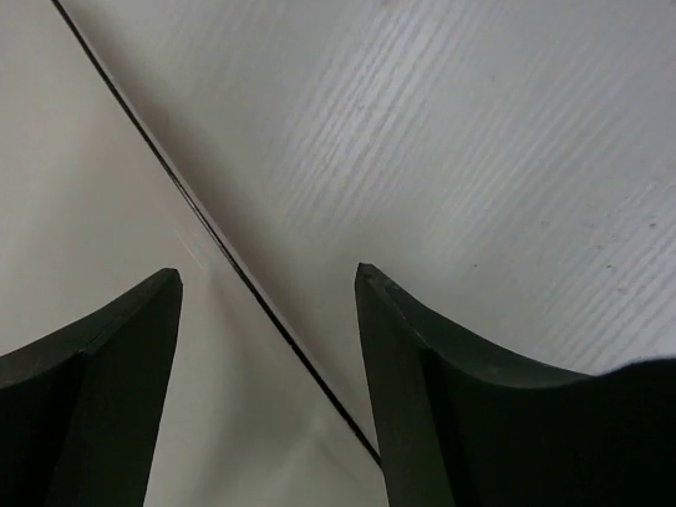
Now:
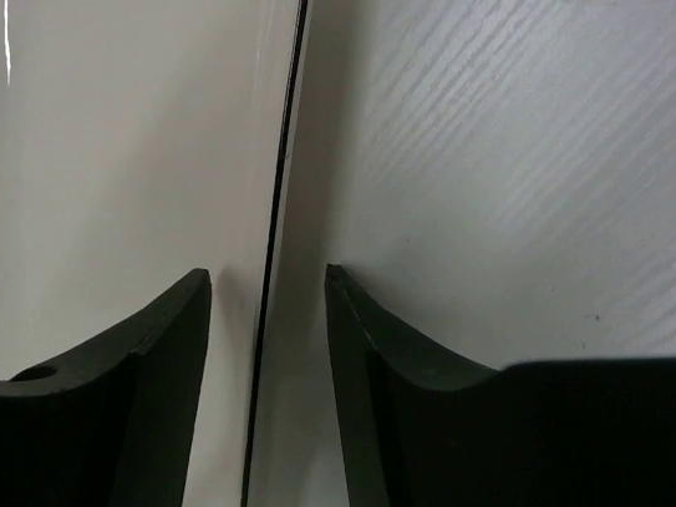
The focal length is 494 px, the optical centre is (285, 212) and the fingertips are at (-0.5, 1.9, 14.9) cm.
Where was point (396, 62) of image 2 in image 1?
[258, 152]
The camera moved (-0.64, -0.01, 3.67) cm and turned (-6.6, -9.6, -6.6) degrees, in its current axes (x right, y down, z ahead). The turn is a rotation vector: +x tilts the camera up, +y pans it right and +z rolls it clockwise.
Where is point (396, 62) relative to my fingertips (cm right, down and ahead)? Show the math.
In image 1: (258, 152)
Lens distortion: small
With the camera's turn undone = (258, 152) rotated by (6.6, 9.6, 6.6) degrees = (352, 95)
Shift in x = 352 - 396 = -44 px
Pixels from centre = 352 - 285 = 67 px
Depth = (focal length * move right - pixels from centre * move ahead) / shift = (494 * (-0.64) - 67 * 3.67) / (-44) = (-316.16 - 245.89) / (-44) = -562.05 / (-44) = 12.8 cm
Right of the camera = (x - centre x) * depth / focal length = (396 - 285) * 12.8 / 494 = 2.9 cm
Down from the camera = (y - centre y) * depth / focal length = (62 - 212) * 12.8 / 494 = -3.9 cm
Offset = (right, down, depth) - fingertips = (2.9, -3.9, 12.8) - (-0.5, 1.9, 14.9) = (3.4, -5.8, -2.1) cm
Is that point where the fingertips would close? no
